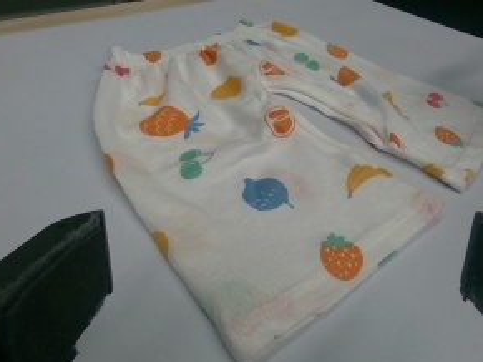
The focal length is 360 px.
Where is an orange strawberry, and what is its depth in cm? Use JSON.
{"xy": [341, 253], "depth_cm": 19.5}
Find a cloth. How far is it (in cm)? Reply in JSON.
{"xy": [276, 215], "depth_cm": 21.0}
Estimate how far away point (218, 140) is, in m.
0.25
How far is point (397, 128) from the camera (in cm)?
29.2
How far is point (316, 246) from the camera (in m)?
0.20
